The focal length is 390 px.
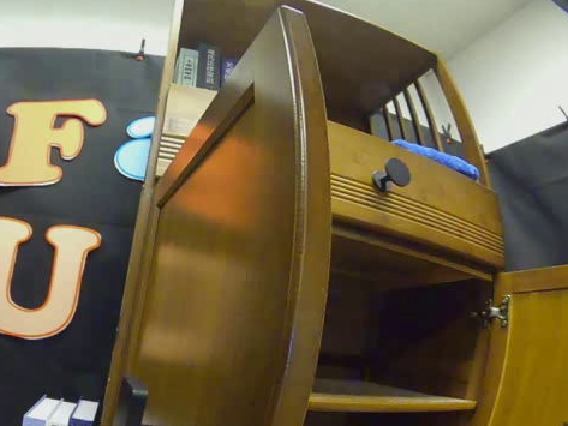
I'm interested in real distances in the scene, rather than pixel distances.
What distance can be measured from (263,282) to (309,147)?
0.06 meters

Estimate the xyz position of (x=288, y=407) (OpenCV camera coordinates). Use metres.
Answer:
(0.007, 0.068, 0.111)

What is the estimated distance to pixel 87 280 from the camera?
65.7 cm

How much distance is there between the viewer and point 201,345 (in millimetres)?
175

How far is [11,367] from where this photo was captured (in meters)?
0.56

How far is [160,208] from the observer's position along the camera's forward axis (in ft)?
1.07

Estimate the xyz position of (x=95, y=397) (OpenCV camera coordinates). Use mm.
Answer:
(-344, 410, 597)

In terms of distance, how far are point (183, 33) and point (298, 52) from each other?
26.68 inches

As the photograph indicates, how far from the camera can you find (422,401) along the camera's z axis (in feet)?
1.25

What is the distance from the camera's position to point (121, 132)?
2.637 ft

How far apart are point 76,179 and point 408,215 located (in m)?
0.65

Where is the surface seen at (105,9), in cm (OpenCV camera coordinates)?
(-49.9, -85.5, 109.4)

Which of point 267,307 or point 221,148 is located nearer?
point 267,307

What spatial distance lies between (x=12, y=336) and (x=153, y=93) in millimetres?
731

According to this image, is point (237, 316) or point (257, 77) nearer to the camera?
point (237, 316)

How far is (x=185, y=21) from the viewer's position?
0.69m

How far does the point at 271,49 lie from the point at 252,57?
2.6cm

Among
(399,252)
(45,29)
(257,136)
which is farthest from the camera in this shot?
(45,29)

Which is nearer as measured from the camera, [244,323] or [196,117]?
[244,323]

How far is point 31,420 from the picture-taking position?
0.28 m

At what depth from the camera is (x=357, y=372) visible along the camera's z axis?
733 millimetres

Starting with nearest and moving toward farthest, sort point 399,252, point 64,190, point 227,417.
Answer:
point 227,417 < point 399,252 < point 64,190

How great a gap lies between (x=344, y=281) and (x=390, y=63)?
0.55m
